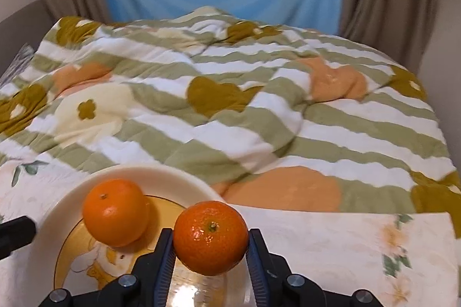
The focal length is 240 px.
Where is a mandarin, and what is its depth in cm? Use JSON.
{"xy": [211, 237], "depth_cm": 10.3}
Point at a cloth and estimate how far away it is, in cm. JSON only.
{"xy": [354, 245], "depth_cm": 18.1}
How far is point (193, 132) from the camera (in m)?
0.526
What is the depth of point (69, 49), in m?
0.748
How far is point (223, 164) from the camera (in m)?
0.414
